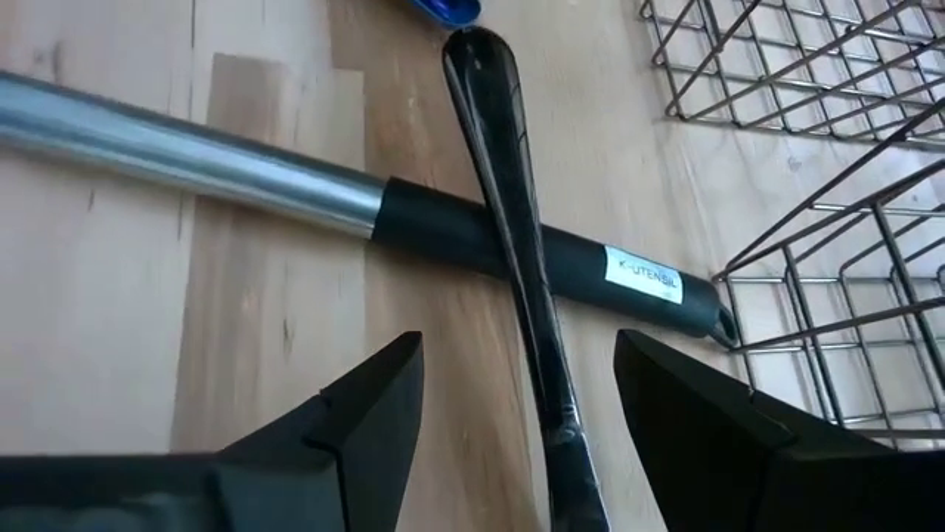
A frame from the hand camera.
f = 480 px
If the metal-shafted utensil at (x=296, y=186) were nudged slightly to the right in the image, would the gap between it and the black handle at (x=520, y=222) in the photo shrink? Answer: yes
Which of the gripper's sides, left or right, faces away from the metal-shafted utensil at (x=296, y=186) from the wrist camera's view? Answer: right
